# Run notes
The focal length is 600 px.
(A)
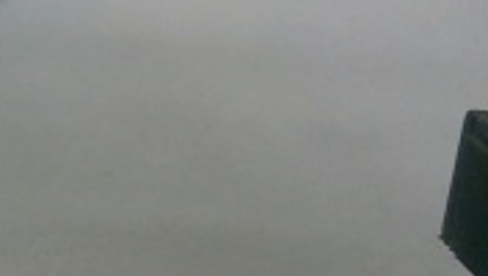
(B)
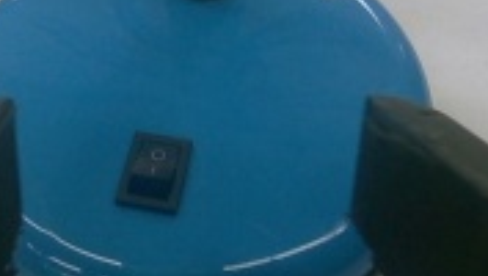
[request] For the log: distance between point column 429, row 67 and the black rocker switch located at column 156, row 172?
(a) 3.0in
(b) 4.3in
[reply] b
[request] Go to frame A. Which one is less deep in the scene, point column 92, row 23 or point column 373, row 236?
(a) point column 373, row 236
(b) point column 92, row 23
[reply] a
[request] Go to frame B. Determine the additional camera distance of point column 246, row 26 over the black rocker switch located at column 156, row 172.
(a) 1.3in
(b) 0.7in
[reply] a
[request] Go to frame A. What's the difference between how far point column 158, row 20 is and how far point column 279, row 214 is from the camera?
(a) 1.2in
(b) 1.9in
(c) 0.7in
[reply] a
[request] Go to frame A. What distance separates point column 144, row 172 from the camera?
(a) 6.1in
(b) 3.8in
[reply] a
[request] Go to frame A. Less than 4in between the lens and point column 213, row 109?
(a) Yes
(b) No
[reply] b
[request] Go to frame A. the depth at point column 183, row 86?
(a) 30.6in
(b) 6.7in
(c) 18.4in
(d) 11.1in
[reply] b
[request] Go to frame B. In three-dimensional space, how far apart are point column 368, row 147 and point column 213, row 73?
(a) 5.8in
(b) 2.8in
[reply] b
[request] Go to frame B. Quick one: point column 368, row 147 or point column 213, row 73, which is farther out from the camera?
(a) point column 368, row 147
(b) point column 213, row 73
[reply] b
